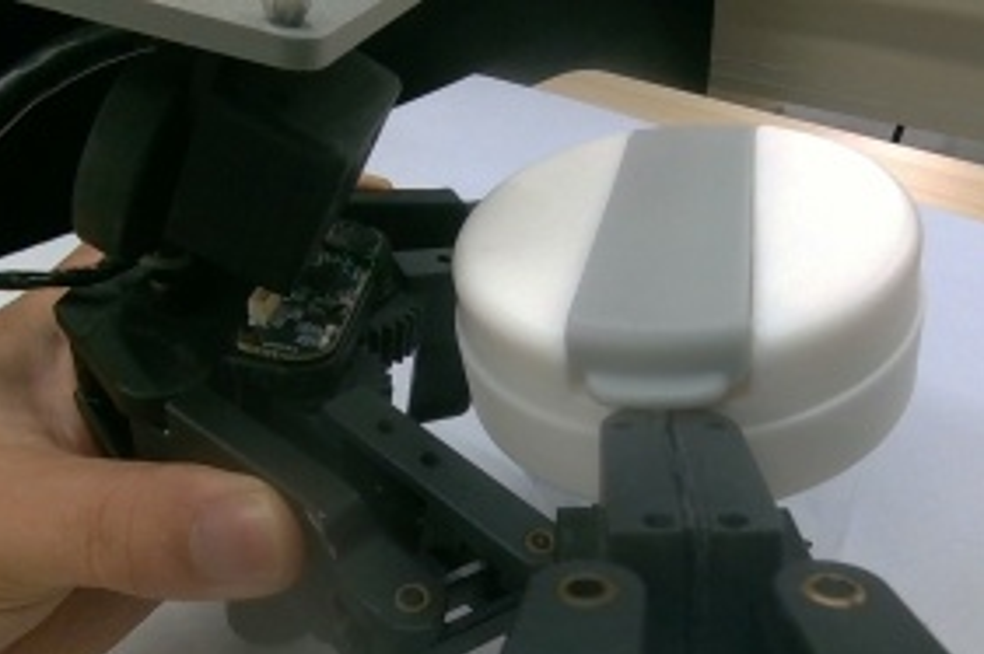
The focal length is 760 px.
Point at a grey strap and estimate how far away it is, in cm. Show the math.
Location: (667, 246)
Edge pixels: (587, 264), (752, 267)
Size in pixels = sqrt((752 - 587)^2 + (267 - 264)^2) = 165 px
Physical size: about 2.2 cm
Distance from the camera = focal length * physical size / size in pixels = 760 * 2.2 / 165 = 10.1 cm
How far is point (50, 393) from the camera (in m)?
0.138
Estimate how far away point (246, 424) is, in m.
0.117
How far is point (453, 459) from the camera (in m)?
0.126
